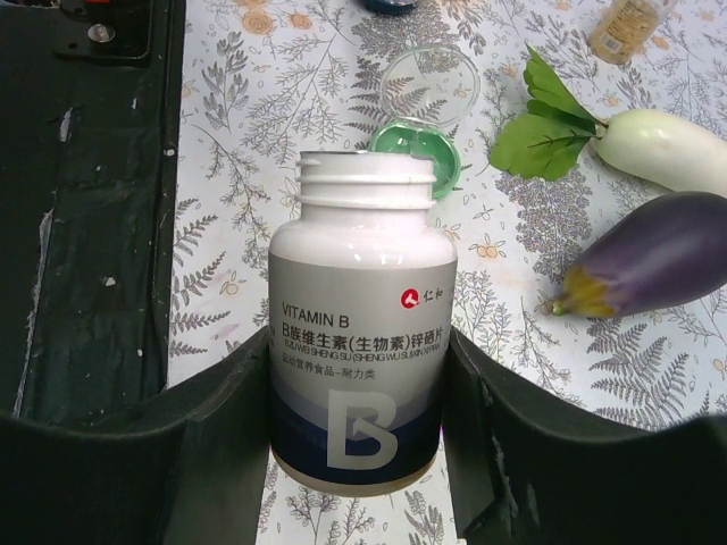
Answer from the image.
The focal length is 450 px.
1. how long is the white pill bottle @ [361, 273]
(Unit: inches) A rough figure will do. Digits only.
3
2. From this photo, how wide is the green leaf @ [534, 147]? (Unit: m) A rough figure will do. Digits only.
0.07
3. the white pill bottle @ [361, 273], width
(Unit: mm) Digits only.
45
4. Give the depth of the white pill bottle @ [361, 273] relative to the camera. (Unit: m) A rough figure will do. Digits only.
0.10
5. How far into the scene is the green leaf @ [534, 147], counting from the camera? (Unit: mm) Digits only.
383
